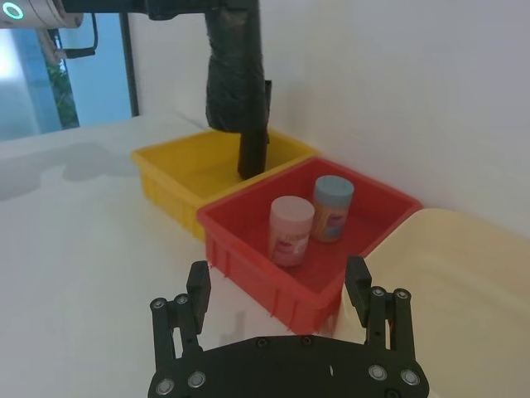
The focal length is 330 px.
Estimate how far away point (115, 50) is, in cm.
90.6
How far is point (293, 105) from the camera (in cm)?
53.9
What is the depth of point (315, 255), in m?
0.421
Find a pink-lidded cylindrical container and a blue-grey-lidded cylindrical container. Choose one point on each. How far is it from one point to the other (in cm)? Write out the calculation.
Pink-lidded cylindrical container: at (291, 211), depth ≈ 36.0 cm
Blue-grey-lidded cylindrical container: at (334, 190), depth ≈ 40.7 cm
Gap across the image ≈ 6.2 cm
Depth gap = 40.7 − 36.0 = 4.7 cm
Straight-line distance = √(gap across the image² + depth gap²) = √(6.2² + 4.7²) = 7.8 cm
